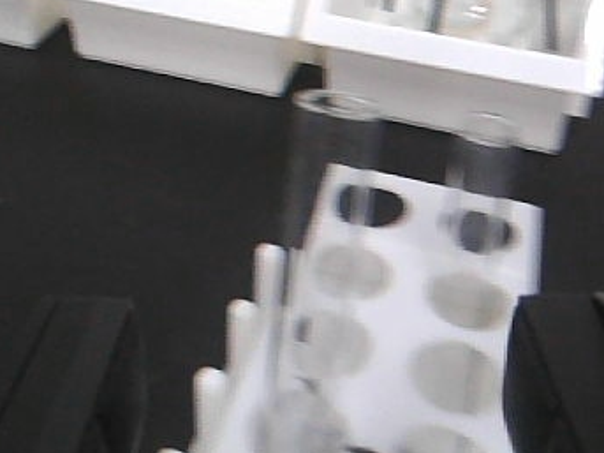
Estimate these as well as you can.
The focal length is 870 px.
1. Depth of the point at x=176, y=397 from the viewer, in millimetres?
338 mm
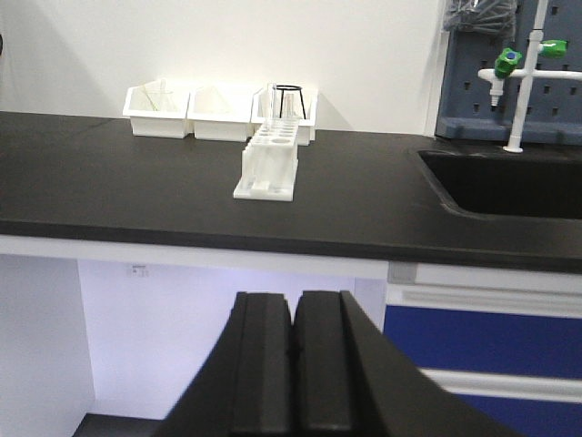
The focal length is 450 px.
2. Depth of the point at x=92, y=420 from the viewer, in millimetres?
1234 mm
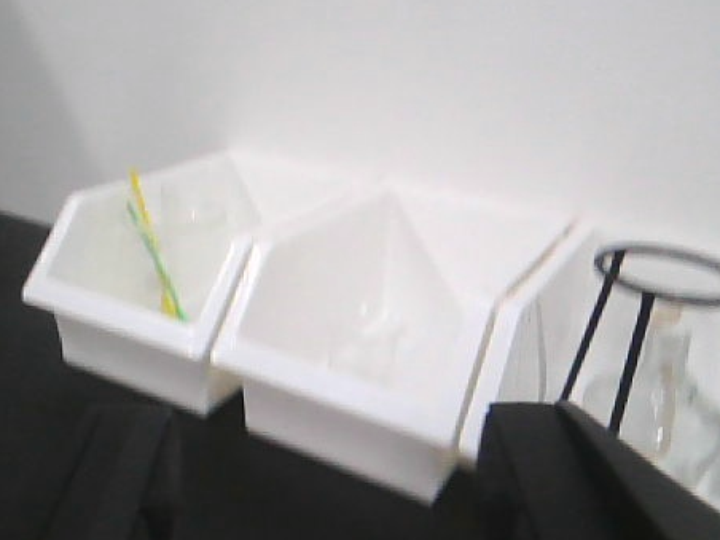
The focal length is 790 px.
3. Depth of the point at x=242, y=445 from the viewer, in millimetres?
486 mm
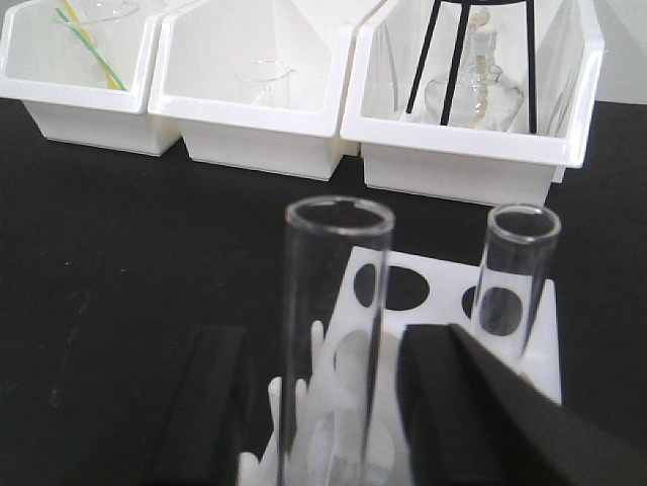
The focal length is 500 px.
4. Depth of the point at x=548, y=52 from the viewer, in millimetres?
448 mm
